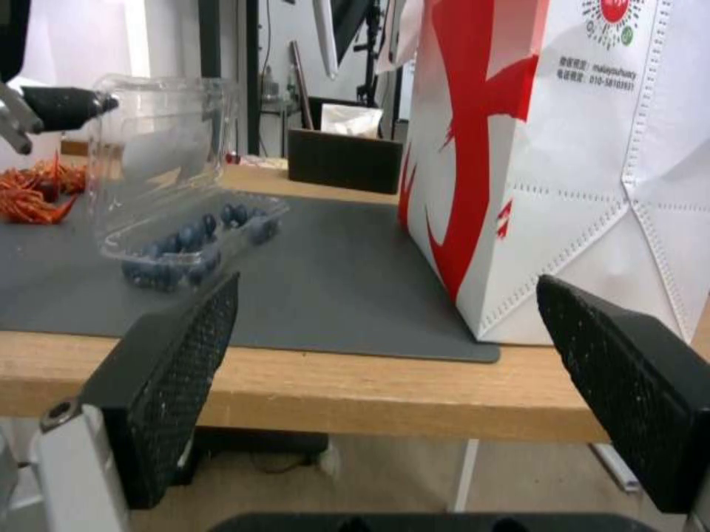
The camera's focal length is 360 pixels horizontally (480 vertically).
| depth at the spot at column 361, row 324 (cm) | 29.7 |
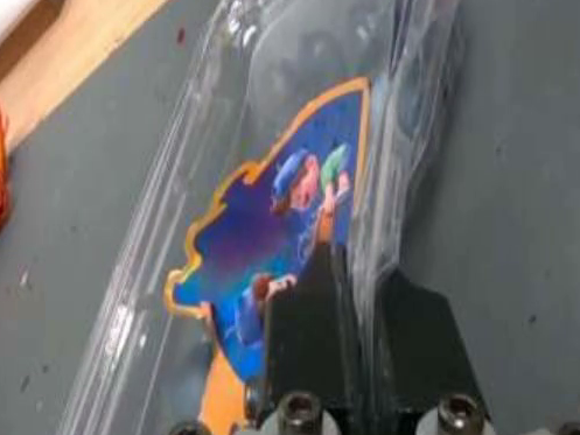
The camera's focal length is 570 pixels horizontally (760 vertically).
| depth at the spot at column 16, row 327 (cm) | 28.9 |
